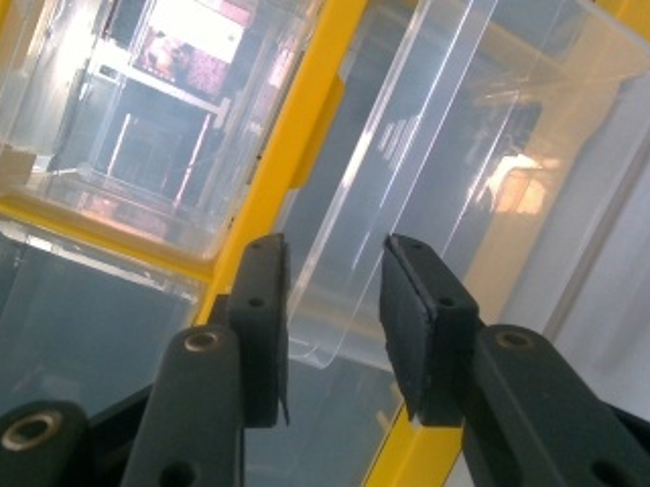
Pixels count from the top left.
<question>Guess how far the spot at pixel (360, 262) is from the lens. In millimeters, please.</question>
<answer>About 97mm</answer>
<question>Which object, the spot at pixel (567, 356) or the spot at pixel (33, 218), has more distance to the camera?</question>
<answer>The spot at pixel (567, 356)</answer>
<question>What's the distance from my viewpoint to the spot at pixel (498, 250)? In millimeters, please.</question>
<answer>About 121mm</answer>
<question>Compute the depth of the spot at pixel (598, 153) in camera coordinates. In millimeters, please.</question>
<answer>About 119mm</answer>
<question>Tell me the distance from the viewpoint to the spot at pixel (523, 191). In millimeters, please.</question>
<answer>About 118mm</answer>
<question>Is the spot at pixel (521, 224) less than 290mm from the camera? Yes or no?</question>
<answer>Yes</answer>
